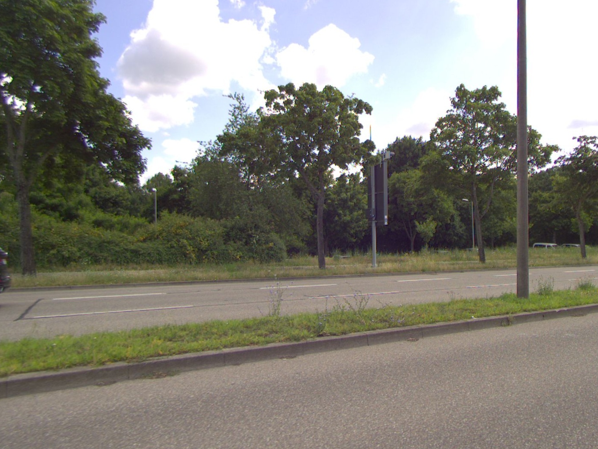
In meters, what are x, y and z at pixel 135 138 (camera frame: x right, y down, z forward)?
(-6.71, -3.38, 17.97)

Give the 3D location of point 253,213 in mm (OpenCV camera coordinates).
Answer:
(-2799, -657, 26466)

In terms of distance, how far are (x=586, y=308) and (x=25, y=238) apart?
11.9 m

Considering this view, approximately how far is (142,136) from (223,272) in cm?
638

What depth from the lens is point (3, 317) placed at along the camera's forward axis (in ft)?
26.7

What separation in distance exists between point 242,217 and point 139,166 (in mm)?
9331

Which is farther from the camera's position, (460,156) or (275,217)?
(275,217)

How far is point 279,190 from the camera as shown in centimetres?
2918

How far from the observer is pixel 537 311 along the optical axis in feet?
24.7

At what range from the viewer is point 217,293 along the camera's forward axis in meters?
11.6

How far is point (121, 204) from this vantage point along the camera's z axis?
42377mm

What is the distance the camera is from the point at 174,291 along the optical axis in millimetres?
12435

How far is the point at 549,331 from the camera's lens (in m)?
6.42

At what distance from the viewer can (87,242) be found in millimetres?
22136

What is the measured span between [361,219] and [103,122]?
35.2 m

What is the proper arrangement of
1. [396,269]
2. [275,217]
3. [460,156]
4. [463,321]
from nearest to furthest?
[463,321], [396,269], [460,156], [275,217]

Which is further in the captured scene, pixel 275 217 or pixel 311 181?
pixel 275 217

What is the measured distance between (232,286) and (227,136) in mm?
9109

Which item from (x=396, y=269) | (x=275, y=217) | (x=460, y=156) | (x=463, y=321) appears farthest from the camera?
(x=275, y=217)

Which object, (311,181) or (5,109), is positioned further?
(311,181)

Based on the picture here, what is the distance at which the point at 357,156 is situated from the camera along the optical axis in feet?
67.8

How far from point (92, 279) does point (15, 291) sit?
6.54 m

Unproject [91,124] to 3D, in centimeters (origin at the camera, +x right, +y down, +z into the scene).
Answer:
(-776, -361, 1649)
